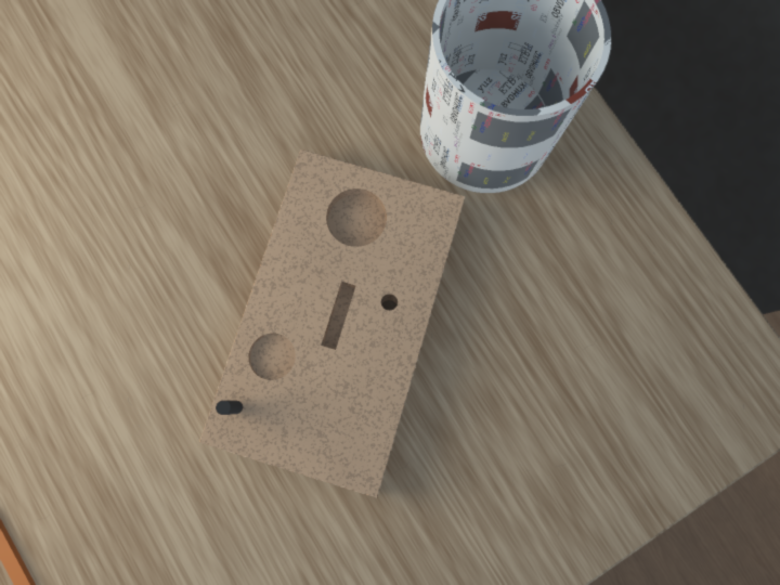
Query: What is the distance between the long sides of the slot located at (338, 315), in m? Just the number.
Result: 0.010
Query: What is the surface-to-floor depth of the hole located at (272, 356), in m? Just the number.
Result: 0.006
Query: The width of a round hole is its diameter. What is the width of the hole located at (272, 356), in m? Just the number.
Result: 0.030
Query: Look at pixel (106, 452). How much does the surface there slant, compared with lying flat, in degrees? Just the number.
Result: 0
